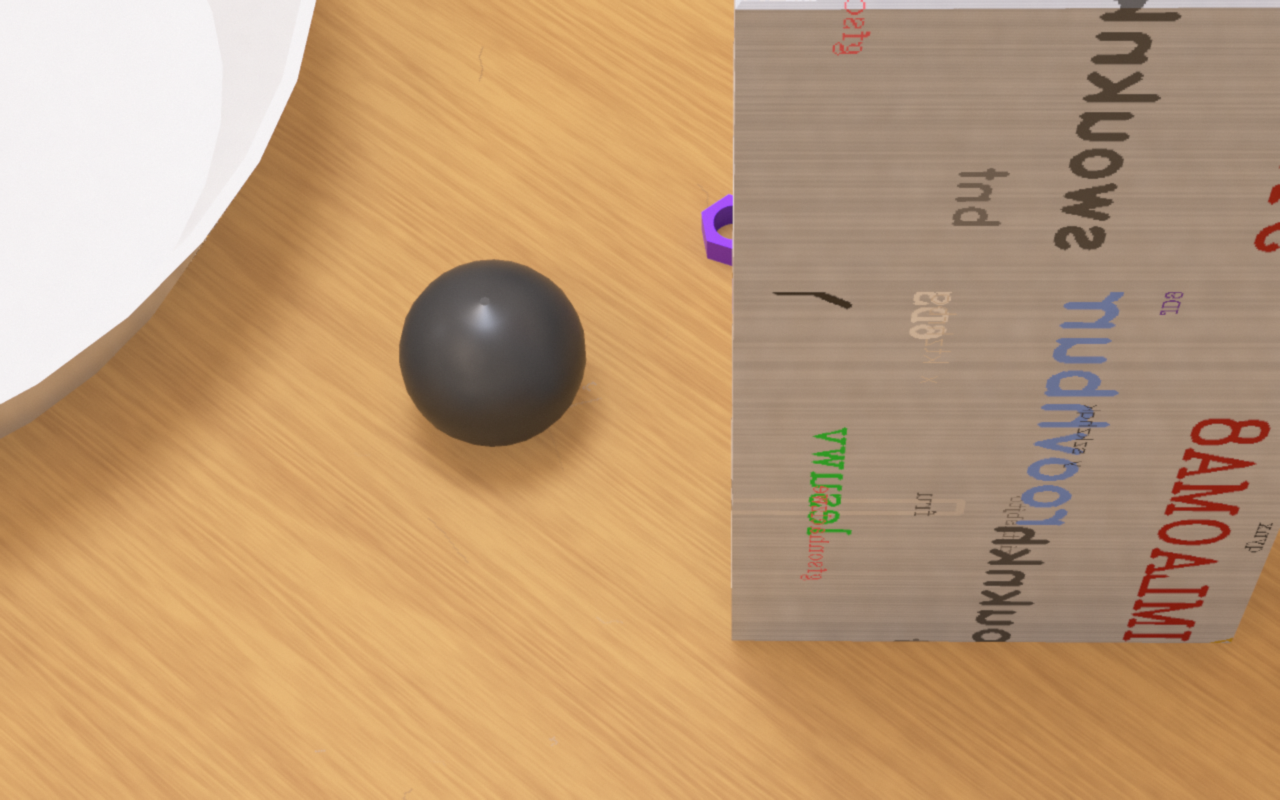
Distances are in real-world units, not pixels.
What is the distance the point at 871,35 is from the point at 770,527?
133 mm

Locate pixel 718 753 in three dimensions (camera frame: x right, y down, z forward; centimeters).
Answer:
(1.5, 6.6, 44.4)

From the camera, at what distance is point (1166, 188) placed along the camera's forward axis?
32.9 cm

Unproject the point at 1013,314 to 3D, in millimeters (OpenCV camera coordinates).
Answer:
(56, -13, 357)

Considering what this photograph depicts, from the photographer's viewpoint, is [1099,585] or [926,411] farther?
[1099,585]

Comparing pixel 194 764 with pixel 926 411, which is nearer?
pixel 926 411

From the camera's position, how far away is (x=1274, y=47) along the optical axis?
11.92 inches

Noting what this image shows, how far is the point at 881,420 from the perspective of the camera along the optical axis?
1.259 feet

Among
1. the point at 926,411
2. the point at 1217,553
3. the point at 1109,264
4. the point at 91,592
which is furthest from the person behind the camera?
the point at 91,592

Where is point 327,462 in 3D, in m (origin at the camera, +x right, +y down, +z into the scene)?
(-0.063, 0.013, 0.479)

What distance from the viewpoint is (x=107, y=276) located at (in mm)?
500

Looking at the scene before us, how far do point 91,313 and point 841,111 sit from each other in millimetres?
229

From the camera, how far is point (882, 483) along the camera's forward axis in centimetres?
40.2

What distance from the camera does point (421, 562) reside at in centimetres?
46.7

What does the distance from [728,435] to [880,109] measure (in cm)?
17.2

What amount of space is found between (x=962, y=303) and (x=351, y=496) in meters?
0.164

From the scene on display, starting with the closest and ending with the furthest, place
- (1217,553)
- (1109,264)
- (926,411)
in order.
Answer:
(1109,264) < (926,411) < (1217,553)

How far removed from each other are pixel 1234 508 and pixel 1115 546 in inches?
0.91

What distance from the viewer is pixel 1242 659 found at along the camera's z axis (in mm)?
451

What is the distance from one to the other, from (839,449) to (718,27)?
17.1cm

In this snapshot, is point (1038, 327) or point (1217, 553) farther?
point (1217, 553)

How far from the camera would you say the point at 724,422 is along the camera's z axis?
0.482 metres

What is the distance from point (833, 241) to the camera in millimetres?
341
